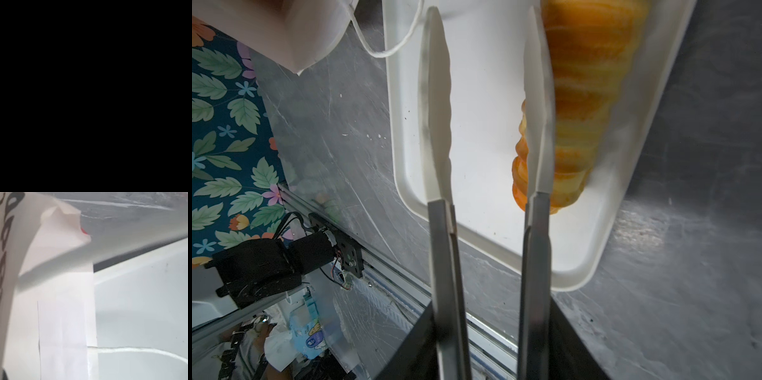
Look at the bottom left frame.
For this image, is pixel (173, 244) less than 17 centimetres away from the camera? Nope.
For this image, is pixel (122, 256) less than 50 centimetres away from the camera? Yep.
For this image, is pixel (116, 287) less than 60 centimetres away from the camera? Yep.
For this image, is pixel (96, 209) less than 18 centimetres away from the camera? Nope.
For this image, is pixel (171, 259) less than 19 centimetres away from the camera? Nope.
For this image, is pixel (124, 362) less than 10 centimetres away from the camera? Nope.
